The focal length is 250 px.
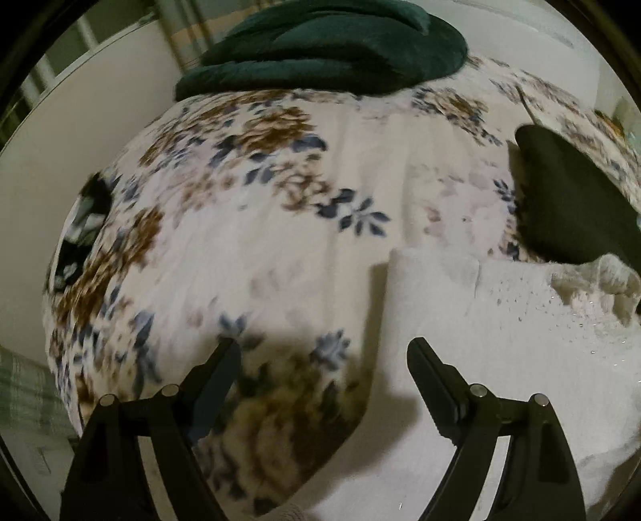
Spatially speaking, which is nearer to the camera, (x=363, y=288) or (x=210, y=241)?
(x=363, y=288)

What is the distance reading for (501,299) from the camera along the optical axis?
0.18 metres

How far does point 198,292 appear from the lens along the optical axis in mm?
240

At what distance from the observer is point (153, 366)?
206 millimetres

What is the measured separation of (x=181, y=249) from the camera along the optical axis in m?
0.27

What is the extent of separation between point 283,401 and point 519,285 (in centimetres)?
24.4

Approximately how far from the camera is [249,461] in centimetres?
16.1

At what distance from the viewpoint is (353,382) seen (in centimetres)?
18.5

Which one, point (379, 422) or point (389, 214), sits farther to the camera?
point (389, 214)

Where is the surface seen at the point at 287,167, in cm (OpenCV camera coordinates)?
(-5.2, -14.4, 31.3)

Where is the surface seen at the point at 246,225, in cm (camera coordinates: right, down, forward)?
(-9.2, -5.5, 27.4)

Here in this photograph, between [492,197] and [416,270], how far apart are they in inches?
6.83

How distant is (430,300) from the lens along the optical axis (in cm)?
18.5

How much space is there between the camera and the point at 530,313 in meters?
0.17

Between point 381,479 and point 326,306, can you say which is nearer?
point 381,479

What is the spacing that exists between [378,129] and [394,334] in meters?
0.31

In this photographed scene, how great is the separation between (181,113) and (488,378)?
33.98 inches

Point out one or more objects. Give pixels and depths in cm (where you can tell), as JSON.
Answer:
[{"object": "dark green folded garment", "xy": [327, 43]}, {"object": "black garment", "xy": [573, 200]}, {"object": "floral blanket", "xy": [240, 225], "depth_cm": 27.6}]
